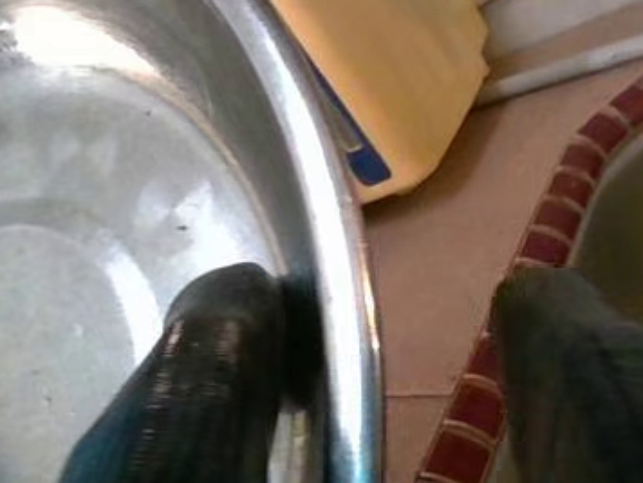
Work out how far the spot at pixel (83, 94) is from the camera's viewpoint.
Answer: Approximately 14.1 centimetres.
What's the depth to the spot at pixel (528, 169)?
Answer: Approximately 31.9 centimetres.
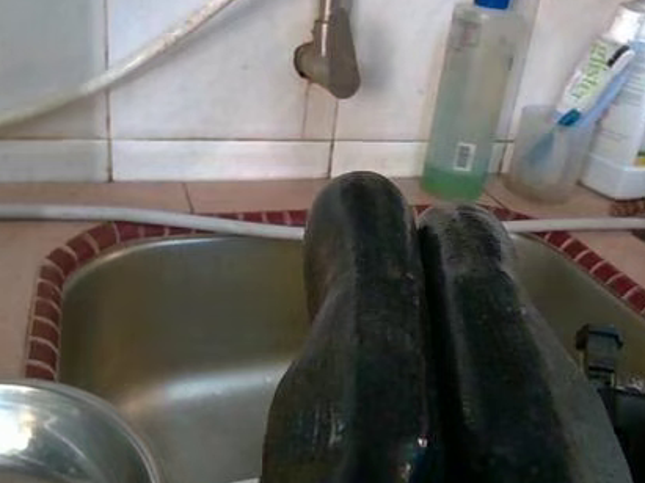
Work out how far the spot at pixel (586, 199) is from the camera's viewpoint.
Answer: Approximately 62.4 centimetres.
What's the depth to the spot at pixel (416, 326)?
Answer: Approximately 6.9 centimetres.
